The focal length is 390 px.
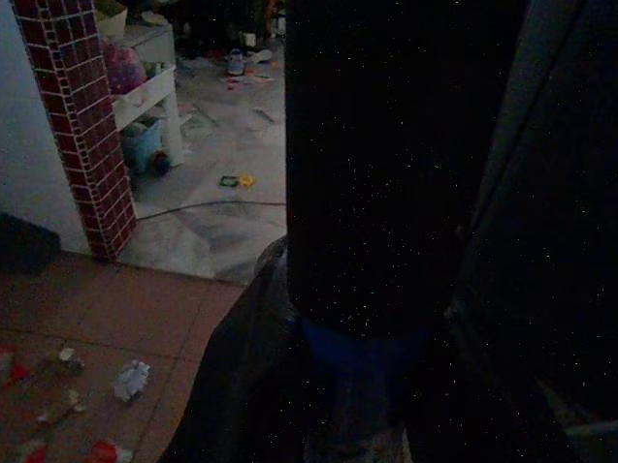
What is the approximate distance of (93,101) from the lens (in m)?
0.955

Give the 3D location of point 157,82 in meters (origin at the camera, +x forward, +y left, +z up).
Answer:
(1.313, 0.508, 0.499)

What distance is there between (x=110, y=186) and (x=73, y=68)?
32.7 centimetres

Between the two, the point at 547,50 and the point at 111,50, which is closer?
the point at 547,50

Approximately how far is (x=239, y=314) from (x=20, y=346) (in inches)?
44.46

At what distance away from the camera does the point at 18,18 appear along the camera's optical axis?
769mm

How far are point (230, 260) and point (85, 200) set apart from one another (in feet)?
1.402

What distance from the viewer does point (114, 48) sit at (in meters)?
1.133

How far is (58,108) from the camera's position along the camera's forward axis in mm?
875

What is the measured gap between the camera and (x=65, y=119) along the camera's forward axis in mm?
892

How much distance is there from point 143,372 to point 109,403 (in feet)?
0.289

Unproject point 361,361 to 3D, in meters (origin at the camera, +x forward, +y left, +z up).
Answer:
(0.065, -0.009, -0.021)

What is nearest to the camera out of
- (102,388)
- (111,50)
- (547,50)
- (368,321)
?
(368,321)

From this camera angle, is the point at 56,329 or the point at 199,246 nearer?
the point at 56,329

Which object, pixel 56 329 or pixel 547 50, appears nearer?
pixel 547 50

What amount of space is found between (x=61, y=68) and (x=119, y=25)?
1.858 ft

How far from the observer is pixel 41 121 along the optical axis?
912 mm

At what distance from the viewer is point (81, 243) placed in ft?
3.776

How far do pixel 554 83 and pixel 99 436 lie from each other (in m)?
1.138

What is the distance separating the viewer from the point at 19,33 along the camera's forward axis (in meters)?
0.789

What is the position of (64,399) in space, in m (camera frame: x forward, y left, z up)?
(0.851, 0.526, -0.362)

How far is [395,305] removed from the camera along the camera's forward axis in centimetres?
6.0

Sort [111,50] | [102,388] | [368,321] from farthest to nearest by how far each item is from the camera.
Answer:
[111,50] > [102,388] > [368,321]
